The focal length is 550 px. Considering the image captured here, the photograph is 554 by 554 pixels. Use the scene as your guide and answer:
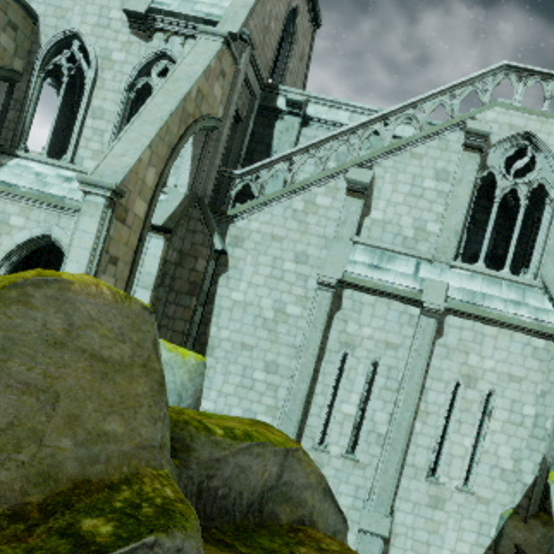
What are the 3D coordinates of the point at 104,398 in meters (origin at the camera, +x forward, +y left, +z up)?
(5.47, 1.68, -1.22)

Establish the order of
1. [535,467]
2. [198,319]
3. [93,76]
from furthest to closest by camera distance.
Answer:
[93,76], [198,319], [535,467]

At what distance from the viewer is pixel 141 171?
14316mm

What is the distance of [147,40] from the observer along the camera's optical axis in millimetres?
19512

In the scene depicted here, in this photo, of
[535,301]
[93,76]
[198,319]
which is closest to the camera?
[535,301]

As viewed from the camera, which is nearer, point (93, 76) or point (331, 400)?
point (331, 400)

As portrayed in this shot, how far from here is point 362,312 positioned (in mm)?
16310

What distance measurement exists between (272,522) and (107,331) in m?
3.64

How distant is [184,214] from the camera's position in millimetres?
17418

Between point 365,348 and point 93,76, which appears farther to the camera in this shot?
point 93,76

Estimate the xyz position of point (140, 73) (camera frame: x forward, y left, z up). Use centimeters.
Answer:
(1940, 430, 641)

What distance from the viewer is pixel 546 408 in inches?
577

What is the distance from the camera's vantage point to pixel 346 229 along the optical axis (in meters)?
17.5

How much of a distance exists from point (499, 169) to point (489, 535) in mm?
11150

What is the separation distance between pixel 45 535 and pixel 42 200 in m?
15.5

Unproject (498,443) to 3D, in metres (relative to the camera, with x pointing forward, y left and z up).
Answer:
(14.91, -6.40, -4.80)

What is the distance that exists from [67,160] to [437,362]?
43.8ft

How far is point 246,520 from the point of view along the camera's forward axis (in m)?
7.07

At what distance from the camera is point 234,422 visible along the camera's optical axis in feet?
28.1

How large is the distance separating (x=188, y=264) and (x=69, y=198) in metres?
4.28

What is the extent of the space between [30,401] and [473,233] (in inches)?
835

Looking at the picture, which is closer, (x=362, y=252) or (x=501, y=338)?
(x=501, y=338)

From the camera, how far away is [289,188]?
18.3m
